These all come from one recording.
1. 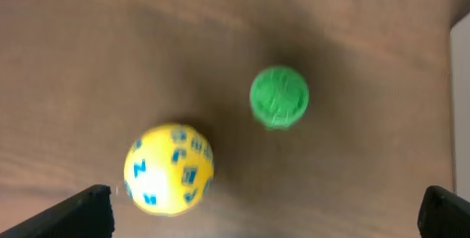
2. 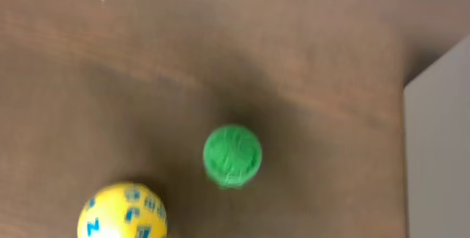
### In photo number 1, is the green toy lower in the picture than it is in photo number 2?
No.

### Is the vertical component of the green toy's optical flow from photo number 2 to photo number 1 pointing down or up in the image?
Up.

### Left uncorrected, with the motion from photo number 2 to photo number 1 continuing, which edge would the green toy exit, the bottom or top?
Top.

